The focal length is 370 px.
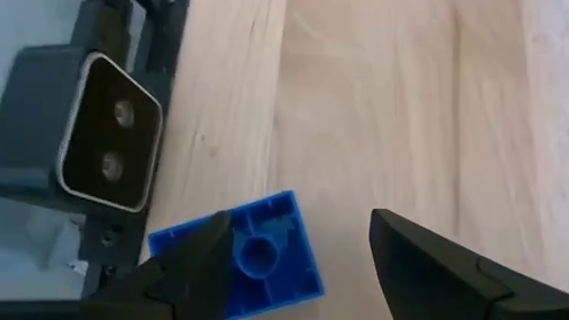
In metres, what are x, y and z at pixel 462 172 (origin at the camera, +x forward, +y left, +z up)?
(0.130, -0.061, -0.004)

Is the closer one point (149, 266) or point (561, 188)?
point (149, 266)

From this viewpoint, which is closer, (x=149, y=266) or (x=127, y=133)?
(x=149, y=266)

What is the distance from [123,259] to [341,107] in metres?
0.096

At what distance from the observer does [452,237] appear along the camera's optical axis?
0.124 metres

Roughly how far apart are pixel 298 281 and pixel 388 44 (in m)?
0.096

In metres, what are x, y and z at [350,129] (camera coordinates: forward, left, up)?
(0.137, -0.024, 0.011)

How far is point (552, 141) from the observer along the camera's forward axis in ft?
0.429

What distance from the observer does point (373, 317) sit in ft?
0.389

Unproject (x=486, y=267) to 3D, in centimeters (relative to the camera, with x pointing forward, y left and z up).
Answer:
(6.9, -3.7, -2.0)

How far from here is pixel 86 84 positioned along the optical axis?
0.096 metres

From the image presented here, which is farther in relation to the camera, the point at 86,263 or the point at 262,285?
the point at 86,263

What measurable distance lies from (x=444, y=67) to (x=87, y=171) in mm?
127

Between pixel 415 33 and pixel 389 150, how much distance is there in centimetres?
4.9

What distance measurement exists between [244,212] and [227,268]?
2.3 centimetres

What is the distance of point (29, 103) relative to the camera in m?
0.091

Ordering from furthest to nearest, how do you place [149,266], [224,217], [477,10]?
[477,10] > [224,217] > [149,266]

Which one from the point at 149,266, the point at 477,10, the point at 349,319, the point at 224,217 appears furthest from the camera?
the point at 477,10

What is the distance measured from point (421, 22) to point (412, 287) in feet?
0.353

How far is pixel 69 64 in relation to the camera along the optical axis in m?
0.094

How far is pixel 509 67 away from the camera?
5.49 inches

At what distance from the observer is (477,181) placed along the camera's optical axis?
0.422ft

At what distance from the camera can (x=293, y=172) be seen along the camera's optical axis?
0.439 ft
